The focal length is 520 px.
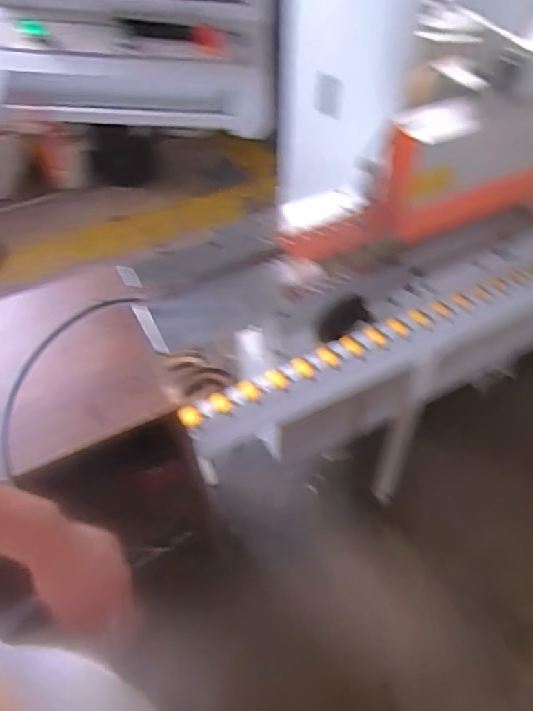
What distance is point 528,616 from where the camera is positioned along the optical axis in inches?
56.94

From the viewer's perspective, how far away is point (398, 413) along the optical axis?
5.350 feet

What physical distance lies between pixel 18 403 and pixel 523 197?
100.3 cm

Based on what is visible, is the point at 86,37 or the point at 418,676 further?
the point at 418,676

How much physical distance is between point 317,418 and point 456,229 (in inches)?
32.25

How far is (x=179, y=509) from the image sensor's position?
1.25m

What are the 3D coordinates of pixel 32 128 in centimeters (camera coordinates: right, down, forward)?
(-91.9, -92.3, 223.2)

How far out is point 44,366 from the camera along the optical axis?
0.88 m

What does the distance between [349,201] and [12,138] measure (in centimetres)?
177.8

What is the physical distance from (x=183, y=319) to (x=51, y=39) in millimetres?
524

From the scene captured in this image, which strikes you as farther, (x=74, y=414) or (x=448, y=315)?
(x=448, y=315)

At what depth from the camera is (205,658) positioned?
152.3cm

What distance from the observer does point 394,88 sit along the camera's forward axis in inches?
64.05

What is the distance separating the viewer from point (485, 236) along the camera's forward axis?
3.612 feet

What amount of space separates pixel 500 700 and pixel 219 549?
0.85 metres

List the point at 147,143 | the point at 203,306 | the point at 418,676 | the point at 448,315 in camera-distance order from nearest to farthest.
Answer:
the point at 448,315
the point at 203,306
the point at 418,676
the point at 147,143

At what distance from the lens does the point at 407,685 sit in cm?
139.6

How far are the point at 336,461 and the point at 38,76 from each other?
1270 mm

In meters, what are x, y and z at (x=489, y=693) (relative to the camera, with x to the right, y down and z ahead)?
(0.590, 0.879, 1.319)

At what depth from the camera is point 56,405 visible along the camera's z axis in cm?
84.2

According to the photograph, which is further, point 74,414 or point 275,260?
point 275,260

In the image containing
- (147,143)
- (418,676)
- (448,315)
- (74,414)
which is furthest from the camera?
(147,143)

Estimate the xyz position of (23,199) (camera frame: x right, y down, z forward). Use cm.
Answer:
(-103.5, -68.9, 242.8)
